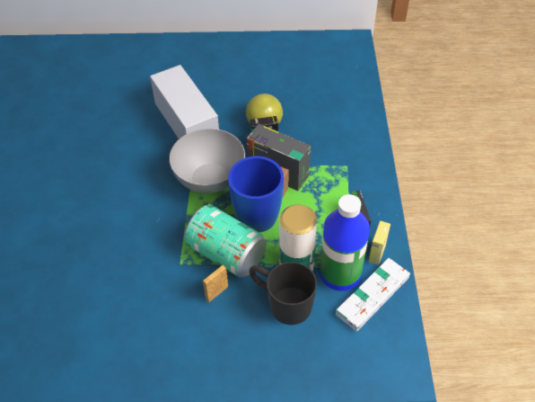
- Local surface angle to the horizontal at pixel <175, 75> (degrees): 0
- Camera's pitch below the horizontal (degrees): 52
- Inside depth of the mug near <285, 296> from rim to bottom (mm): 64
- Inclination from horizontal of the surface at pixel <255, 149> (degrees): 90
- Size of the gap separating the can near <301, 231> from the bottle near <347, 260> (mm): 10
